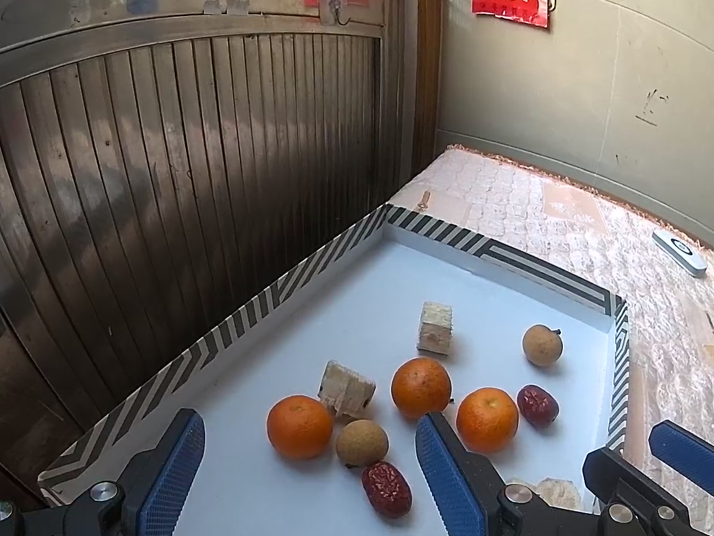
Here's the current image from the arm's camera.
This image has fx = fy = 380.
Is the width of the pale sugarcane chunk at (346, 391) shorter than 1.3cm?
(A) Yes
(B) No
B

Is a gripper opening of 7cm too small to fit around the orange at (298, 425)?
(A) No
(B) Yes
A

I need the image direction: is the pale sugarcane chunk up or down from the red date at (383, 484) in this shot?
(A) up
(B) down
A

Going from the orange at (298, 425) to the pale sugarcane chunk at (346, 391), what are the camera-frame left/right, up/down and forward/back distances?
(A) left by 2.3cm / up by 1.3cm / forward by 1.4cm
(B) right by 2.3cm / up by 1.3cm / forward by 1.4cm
B

